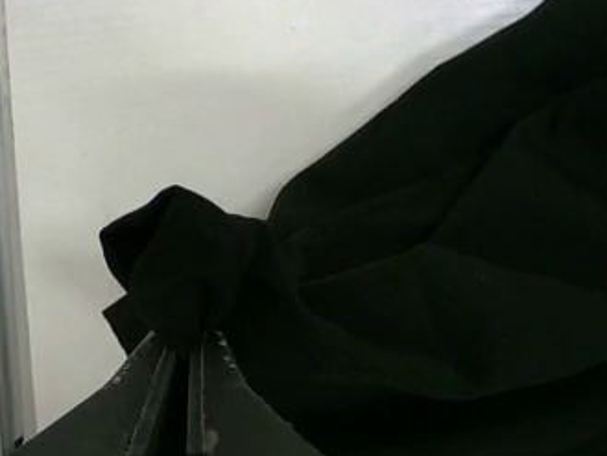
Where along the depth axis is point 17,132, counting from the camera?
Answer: 11.4in.
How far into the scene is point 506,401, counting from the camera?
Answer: 10.0in.
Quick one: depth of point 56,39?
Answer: 11.1in.
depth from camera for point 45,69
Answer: 11.2in.
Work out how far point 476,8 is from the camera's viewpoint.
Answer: 10.6in.
